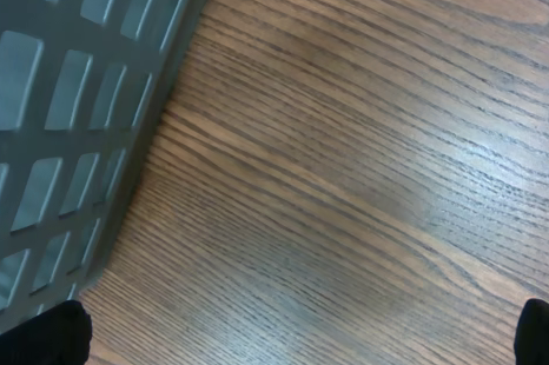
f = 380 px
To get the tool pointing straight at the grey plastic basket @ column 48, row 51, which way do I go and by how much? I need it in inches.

Left by 2.7 inches / up by 2.4 inches

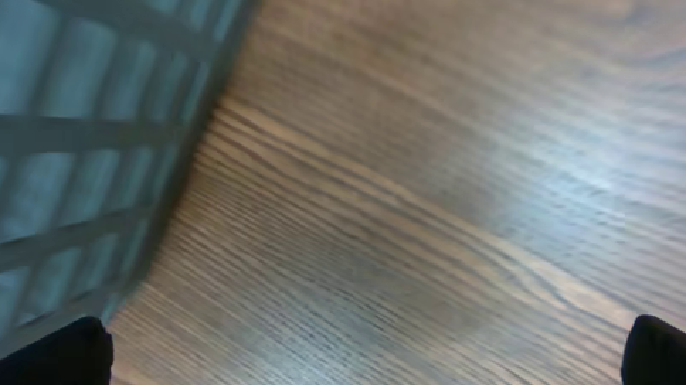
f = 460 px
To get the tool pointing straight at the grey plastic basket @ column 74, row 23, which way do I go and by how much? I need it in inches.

Left by 2.7 inches / up by 2.3 inches

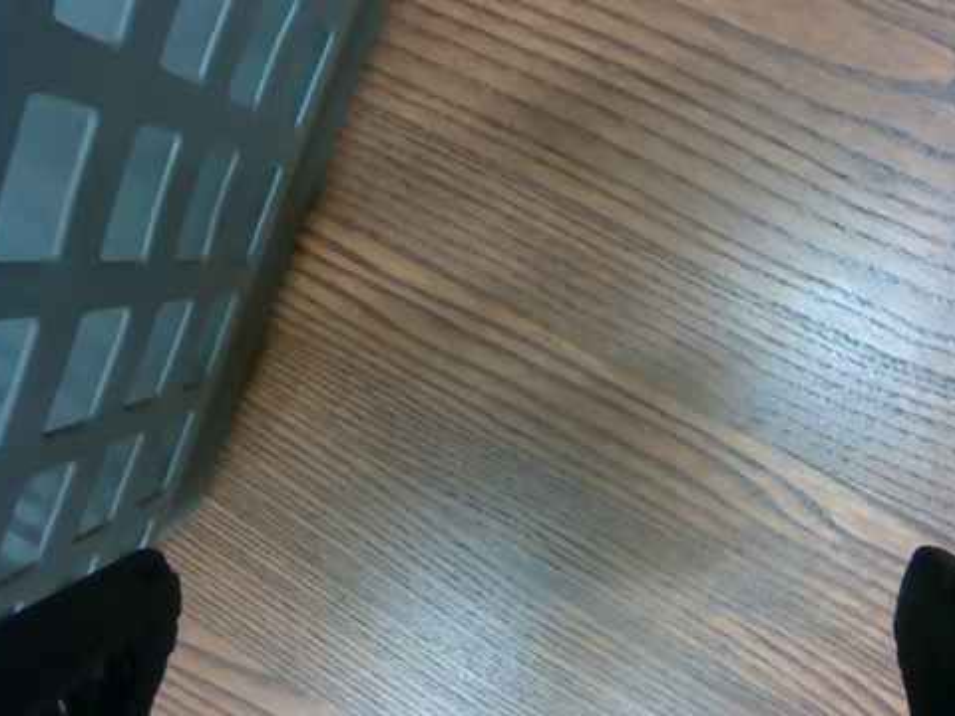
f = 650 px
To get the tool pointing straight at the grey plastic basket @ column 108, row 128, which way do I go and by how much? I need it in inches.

Left by 2.7 inches / up by 2.4 inches

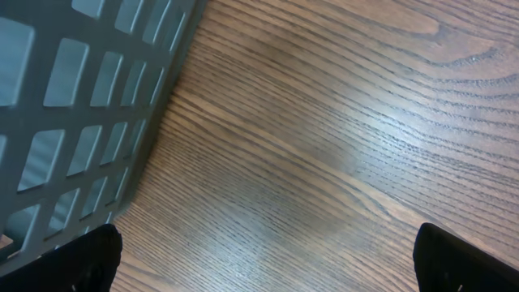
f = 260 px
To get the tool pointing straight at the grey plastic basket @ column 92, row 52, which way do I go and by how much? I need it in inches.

Left by 2.7 inches / up by 2.4 inches

